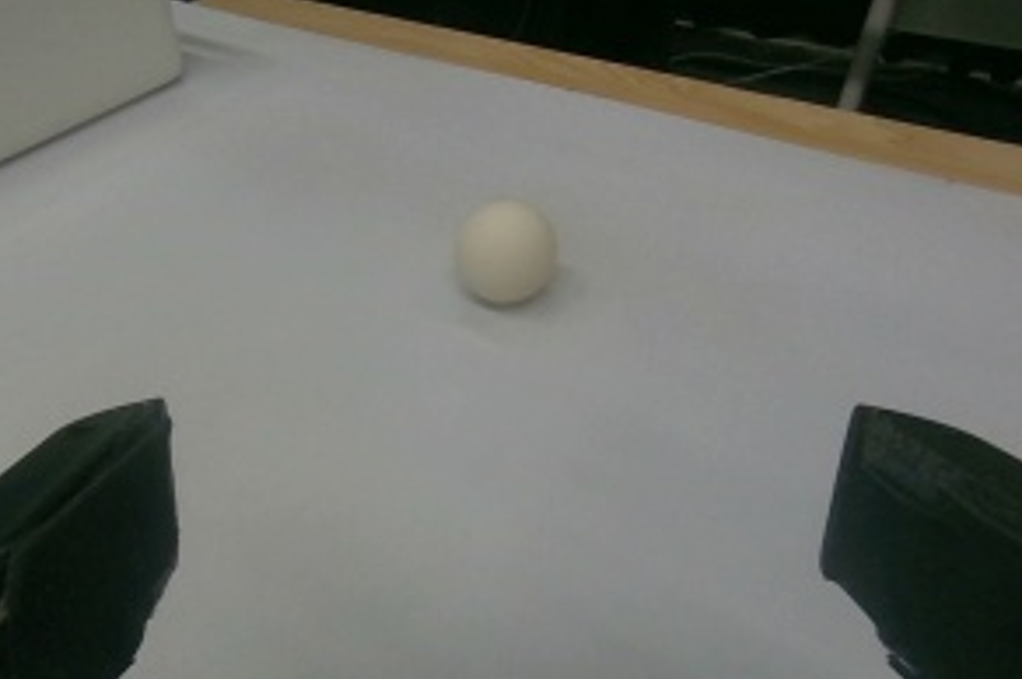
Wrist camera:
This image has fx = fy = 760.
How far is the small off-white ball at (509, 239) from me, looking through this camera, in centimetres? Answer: about 28.4 centimetres
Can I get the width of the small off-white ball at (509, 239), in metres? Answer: about 0.037 metres
